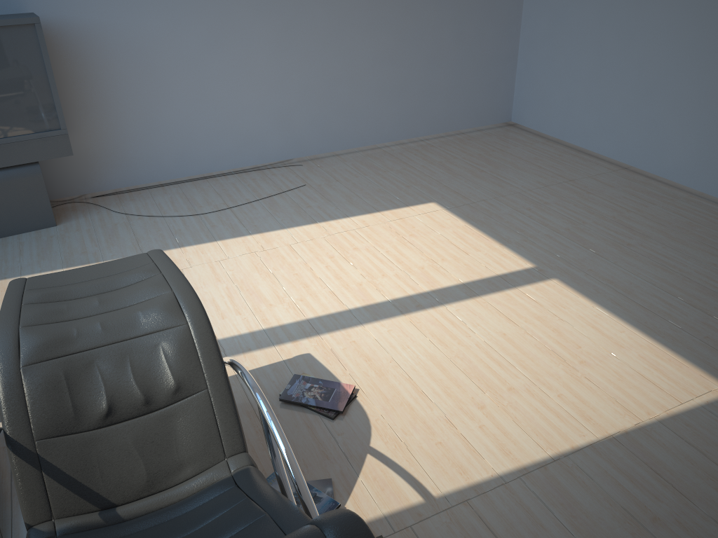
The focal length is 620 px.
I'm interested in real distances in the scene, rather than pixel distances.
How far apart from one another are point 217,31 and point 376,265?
2497mm

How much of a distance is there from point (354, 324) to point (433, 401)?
74 cm

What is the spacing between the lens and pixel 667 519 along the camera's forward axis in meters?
2.28

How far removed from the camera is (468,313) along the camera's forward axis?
3.52 metres

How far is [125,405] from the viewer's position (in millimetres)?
2090

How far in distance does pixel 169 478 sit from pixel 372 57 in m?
4.60

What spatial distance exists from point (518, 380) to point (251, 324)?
4.79 ft

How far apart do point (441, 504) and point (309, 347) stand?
1165 mm

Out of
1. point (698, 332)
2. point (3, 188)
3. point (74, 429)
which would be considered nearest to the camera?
point (74, 429)

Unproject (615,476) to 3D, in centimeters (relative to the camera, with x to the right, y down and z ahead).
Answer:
(102, 82, 246)

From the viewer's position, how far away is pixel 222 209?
4.89m

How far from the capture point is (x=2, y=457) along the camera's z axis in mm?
2612

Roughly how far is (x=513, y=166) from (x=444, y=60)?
132cm

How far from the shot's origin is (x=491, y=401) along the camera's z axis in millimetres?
2867

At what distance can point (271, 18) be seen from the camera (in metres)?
5.18

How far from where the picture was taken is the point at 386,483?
246 centimetres

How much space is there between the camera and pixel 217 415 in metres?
2.14

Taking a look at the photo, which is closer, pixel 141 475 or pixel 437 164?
pixel 141 475

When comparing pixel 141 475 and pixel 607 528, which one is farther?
pixel 607 528

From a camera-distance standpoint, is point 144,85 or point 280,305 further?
point 144,85

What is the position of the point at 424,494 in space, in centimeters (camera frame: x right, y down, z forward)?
(25, 87, 240)

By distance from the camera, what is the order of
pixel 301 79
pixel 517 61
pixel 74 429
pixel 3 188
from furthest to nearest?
1. pixel 517 61
2. pixel 301 79
3. pixel 3 188
4. pixel 74 429

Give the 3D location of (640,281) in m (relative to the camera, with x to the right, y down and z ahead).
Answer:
(1.72, 0.07, 3.80)
